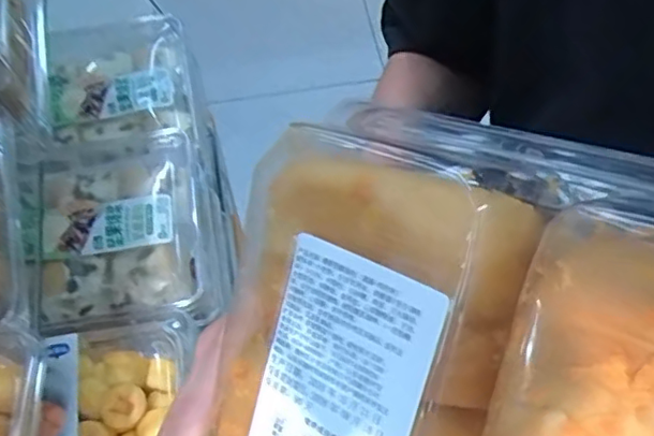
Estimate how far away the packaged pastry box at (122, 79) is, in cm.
74.3
